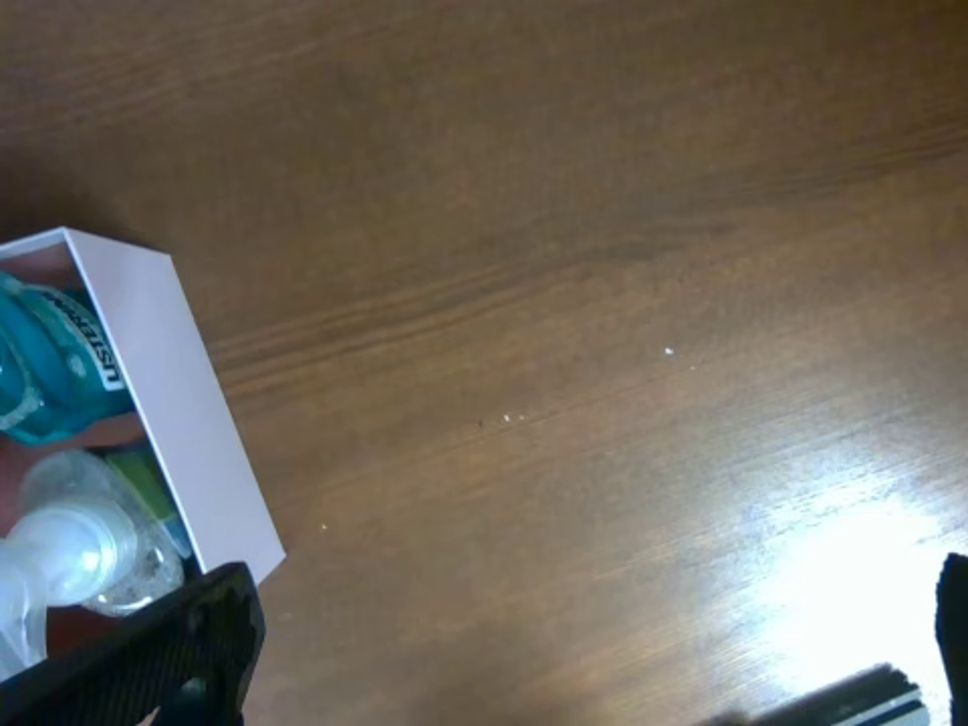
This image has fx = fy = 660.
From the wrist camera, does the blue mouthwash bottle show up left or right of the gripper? Left, I think.
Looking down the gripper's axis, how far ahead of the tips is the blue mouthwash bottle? Estimated 14.9 cm.
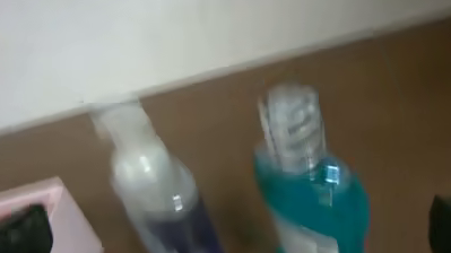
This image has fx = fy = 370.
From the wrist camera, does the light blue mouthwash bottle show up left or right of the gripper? Right, I think.
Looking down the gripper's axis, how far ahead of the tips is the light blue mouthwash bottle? Estimated 7.8 cm.
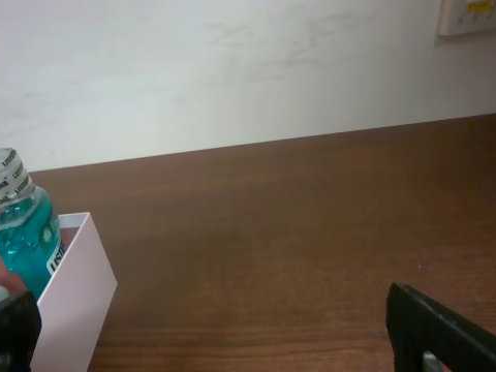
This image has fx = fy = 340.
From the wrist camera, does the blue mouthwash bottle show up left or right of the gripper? Left, I think.
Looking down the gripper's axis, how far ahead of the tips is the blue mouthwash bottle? Estimated 11.9 cm.
